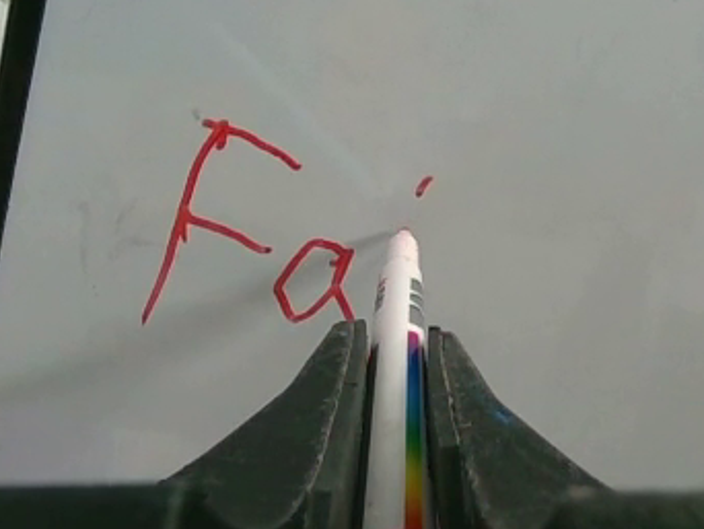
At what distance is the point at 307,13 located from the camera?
17.3cm

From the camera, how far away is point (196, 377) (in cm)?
22.6

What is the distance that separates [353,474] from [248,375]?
14.0 centimetres

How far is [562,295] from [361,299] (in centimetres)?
7.6

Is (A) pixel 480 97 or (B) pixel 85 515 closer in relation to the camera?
(B) pixel 85 515

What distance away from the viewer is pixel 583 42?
205mm

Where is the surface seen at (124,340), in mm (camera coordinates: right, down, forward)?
(-57, 19, 209)

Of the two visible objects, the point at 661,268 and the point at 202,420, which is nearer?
the point at 202,420

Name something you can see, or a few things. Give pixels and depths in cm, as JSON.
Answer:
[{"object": "white marker", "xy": [392, 427], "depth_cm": 11.4}, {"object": "whiteboard", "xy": [649, 33], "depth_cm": 21.1}]

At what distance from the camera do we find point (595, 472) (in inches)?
13.87

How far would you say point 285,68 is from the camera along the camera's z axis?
0.180 meters

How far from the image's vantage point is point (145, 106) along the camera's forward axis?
0.568ft

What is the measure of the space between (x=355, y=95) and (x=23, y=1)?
73 mm

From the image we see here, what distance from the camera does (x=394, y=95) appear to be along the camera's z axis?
0.194m

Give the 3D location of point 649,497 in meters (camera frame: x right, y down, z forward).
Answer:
(0.013, 0.010, 0.034)

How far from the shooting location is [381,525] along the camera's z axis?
95 millimetres

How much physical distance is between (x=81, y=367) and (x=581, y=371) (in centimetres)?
17.9

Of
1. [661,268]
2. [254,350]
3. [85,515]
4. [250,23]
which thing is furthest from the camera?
[661,268]
